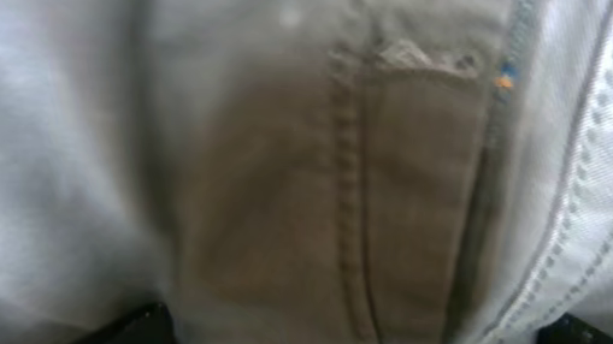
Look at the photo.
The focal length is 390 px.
tool tip to the grey cloth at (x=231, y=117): 5.8 cm
